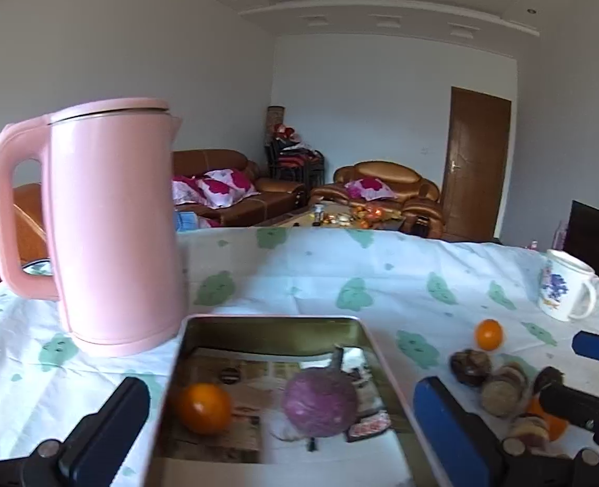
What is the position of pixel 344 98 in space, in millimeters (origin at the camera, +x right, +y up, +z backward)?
(651, 2089, -4229)

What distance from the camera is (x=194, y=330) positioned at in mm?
250

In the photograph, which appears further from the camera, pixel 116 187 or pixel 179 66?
pixel 179 66

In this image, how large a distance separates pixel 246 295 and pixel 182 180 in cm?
232.9

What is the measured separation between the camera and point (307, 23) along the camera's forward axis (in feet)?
12.30

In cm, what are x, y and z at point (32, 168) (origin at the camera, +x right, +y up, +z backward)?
(-187.1, 62.4, -164.6)

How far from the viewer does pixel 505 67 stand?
3.28 m

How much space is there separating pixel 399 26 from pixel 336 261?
14.466 ft

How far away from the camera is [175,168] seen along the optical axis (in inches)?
105.84

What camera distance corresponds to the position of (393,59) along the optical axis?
12.616 ft

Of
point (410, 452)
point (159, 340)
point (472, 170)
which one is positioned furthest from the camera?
point (472, 170)

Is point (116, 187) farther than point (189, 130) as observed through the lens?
No

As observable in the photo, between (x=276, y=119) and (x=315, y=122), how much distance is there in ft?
2.02

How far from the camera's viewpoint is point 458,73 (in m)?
3.58

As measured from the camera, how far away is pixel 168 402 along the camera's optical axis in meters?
0.16

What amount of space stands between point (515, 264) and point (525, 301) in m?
0.08

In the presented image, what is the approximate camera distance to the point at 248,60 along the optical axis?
3859 mm

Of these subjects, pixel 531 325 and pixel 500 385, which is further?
pixel 531 325

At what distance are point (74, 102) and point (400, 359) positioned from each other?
2.71m

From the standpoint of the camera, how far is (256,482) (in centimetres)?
15.1

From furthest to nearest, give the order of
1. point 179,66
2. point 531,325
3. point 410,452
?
point 179,66 > point 531,325 > point 410,452

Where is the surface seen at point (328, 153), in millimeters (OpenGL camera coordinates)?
(430, 1311, -4486)

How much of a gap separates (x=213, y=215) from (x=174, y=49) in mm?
1962
